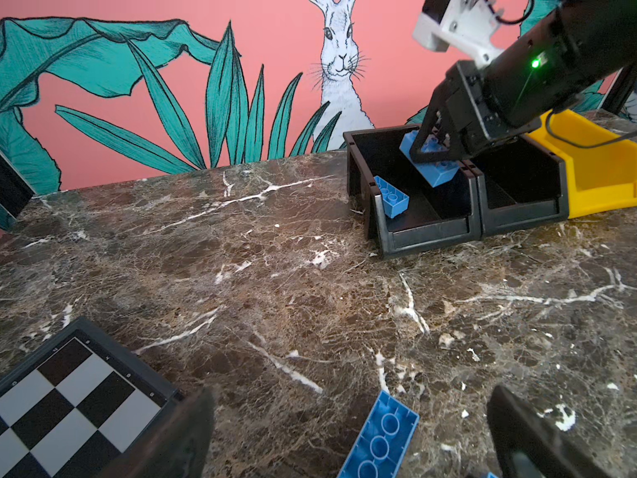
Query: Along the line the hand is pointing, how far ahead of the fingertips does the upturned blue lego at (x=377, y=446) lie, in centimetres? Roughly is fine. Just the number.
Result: 5
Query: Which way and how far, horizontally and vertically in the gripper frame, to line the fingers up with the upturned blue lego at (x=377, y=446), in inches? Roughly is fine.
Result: right by 1, down by 5
